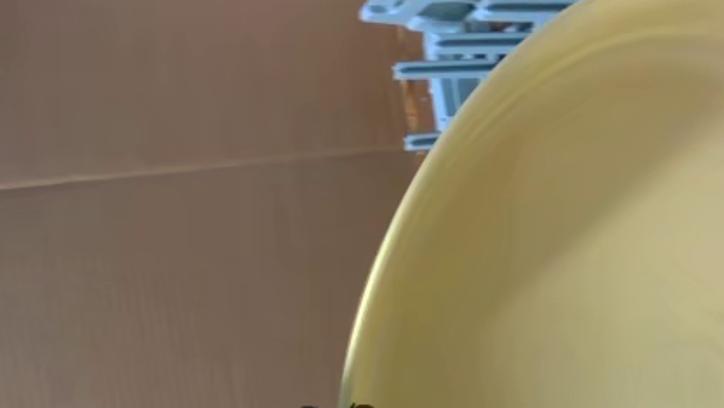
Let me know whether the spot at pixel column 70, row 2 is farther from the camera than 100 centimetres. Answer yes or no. No.
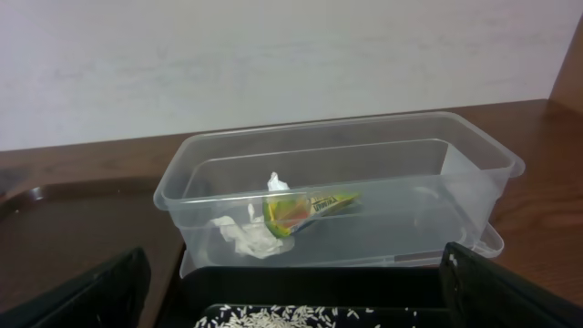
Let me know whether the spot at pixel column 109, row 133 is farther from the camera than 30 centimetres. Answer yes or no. Yes.
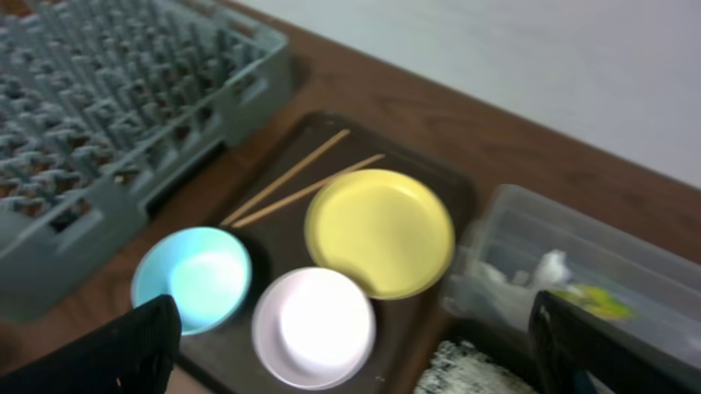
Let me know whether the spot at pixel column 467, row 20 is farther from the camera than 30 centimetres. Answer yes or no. Yes.
